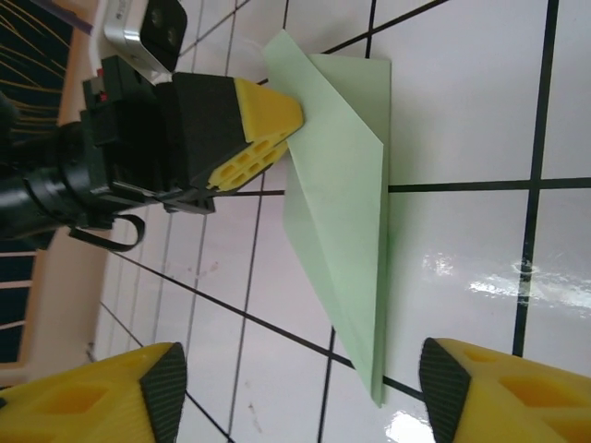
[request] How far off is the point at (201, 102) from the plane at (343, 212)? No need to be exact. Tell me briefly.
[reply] Close to 9 centimetres.
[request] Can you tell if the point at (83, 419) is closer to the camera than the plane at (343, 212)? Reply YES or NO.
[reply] YES
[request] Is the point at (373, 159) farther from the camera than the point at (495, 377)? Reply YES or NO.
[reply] YES
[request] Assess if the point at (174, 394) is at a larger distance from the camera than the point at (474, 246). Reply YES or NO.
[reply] NO
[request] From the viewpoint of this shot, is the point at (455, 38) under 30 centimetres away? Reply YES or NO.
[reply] YES
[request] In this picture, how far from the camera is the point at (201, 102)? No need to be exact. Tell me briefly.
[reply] Close to 18 centimetres.
